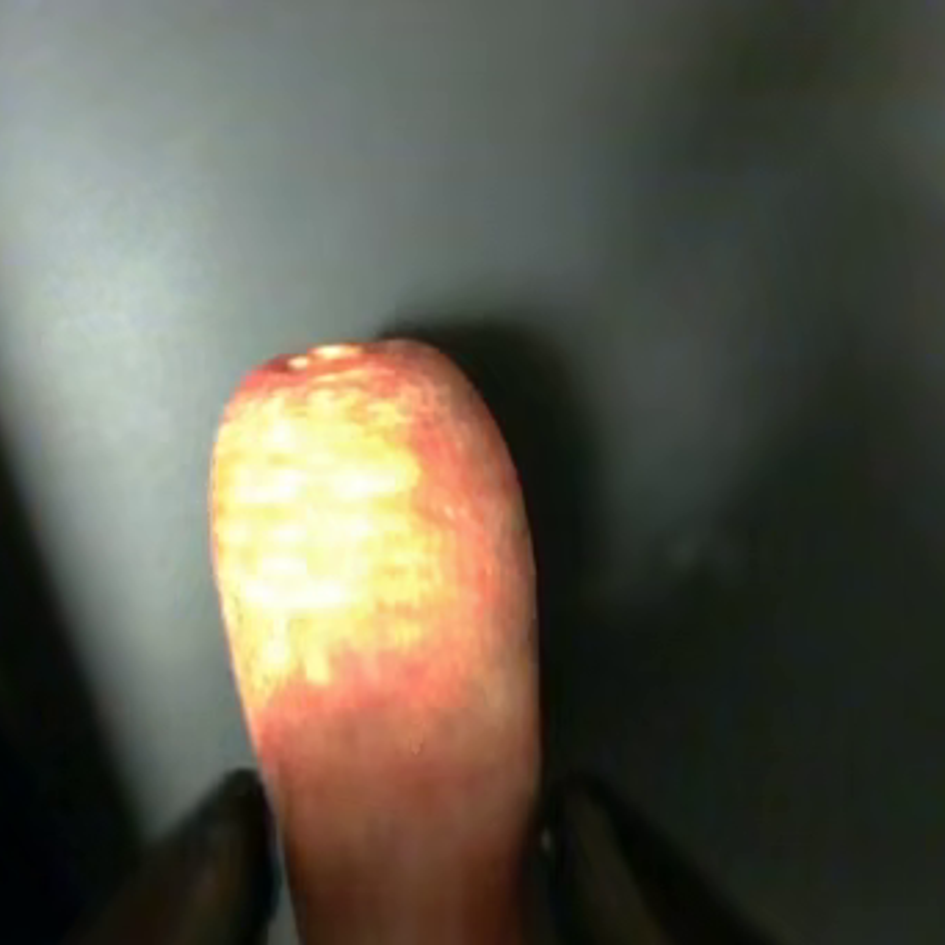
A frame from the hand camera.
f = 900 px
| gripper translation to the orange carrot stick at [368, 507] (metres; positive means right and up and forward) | (0.00, 0.04, 0.00) |
